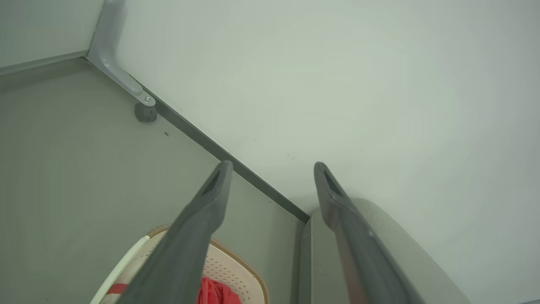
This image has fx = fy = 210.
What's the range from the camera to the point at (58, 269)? 12.8 in.
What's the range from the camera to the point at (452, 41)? 17.8 in.
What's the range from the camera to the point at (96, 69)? 23.2 in.
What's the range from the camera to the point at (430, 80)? 20.1 in.
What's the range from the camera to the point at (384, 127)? 23.6 in.
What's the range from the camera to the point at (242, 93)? 23.6 in.
